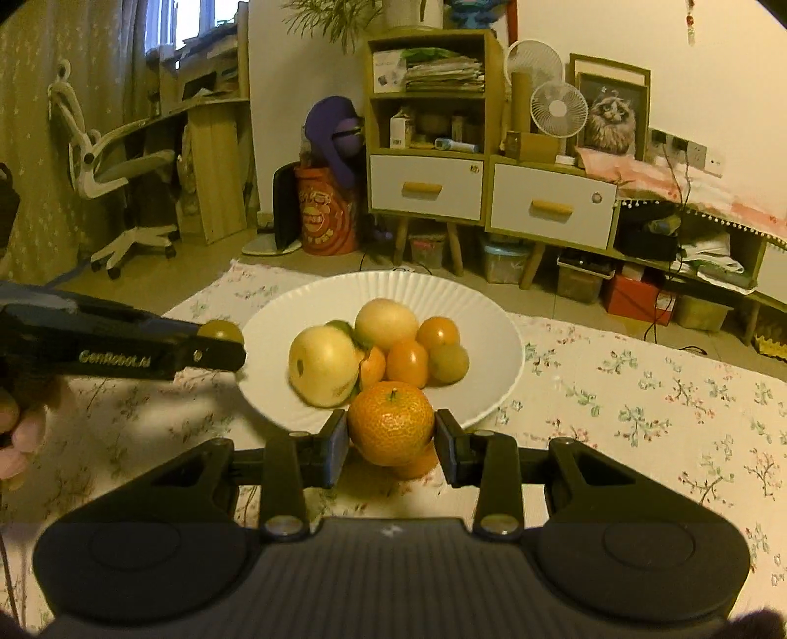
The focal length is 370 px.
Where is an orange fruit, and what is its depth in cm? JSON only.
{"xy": [389, 418], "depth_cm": 13.6}
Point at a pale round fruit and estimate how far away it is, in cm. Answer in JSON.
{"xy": [323, 358], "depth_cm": 21.6}
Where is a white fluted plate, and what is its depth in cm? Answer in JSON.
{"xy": [490, 335], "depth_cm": 28.1}
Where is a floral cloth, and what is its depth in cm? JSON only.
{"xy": [662, 400], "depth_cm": 24.6}
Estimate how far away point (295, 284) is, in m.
0.435
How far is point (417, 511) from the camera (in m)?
0.192
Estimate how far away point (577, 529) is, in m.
0.049
